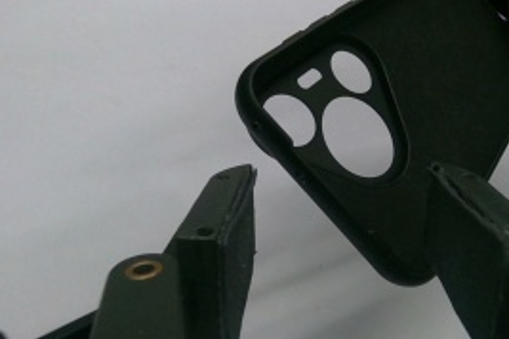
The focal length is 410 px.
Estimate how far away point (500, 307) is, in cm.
7.2
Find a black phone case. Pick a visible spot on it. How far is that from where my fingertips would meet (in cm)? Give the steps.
Where the fingertips would meet: at (336, 200), depth ≈ 11.4 cm
Black phone case: at (454, 69), depth ≈ 17.1 cm
Ahead = object depth − fingertip depth = 17.1 − 11.4 = 5.7 cm
Right of the fingertips ≈ 5.4 cm
Down from the fingertips ≈ -5.1 cm
Distance = √(ahead² + right² + down²) = √(5.7² + 5.4² + (-5.1)²) = 9.4 cm
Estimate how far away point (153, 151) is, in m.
0.227
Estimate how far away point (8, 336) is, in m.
0.153
